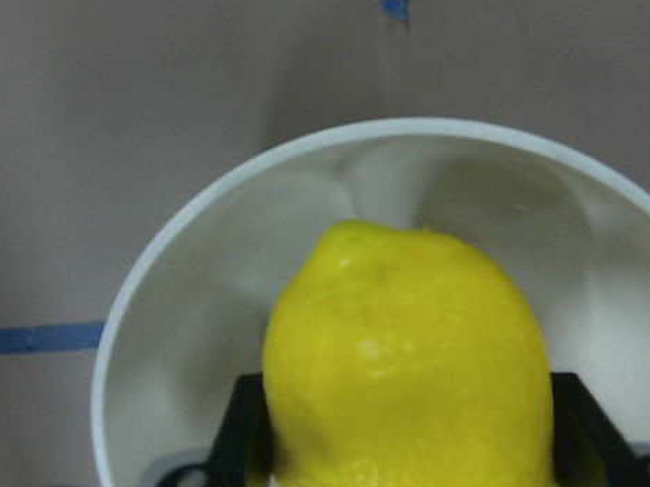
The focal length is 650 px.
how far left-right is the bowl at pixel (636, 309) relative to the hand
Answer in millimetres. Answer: right: 62
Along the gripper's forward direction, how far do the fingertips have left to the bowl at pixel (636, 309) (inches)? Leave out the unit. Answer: 0.6
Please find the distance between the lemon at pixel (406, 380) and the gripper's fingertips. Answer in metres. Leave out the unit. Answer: 0.028
